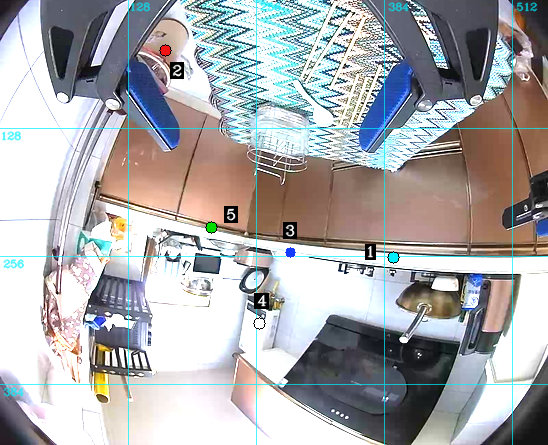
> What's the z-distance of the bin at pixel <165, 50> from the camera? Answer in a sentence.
The depth is 544 millimetres.
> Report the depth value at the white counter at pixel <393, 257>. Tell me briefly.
Looks like 583 millimetres.
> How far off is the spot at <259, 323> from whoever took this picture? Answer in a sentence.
I'd estimate 1602 millimetres.
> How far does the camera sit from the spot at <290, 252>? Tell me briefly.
Estimated at 958 millimetres.
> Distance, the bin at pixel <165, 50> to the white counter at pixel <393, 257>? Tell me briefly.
Approximately 1085 millimetres.
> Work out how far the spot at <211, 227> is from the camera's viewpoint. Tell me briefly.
1164 millimetres or so.
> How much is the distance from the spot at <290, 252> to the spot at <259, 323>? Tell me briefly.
1013 millimetres
